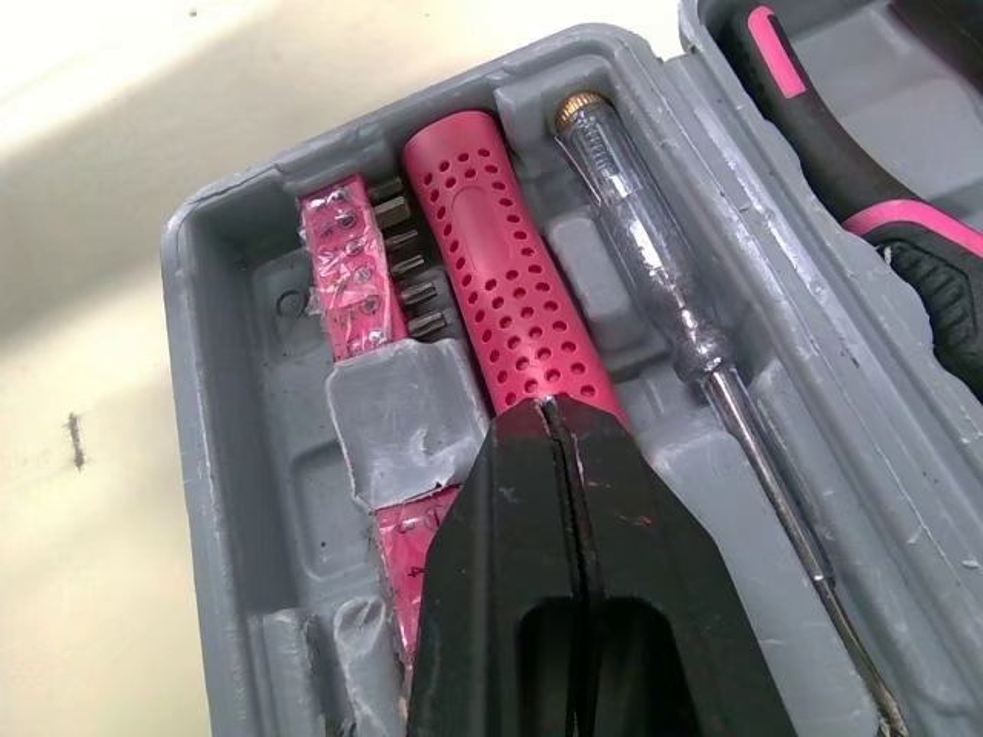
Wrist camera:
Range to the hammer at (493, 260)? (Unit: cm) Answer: 12.1 cm
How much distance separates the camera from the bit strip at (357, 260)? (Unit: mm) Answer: 129 mm
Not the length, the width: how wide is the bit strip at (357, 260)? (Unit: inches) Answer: 0.7 in
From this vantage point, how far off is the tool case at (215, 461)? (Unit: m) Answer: 0.116 m
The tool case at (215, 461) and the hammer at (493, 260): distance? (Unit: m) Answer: 0.067 m
